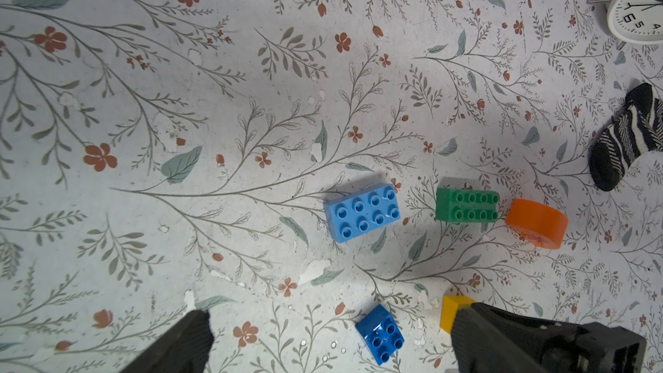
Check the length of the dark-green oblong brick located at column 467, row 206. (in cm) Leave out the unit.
6.6
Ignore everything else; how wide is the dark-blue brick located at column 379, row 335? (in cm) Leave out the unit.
3.2
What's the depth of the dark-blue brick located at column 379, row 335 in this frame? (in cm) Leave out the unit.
23.4
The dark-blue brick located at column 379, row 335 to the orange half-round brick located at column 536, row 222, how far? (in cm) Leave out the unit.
21.0
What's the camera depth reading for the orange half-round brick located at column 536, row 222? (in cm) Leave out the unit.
29.2
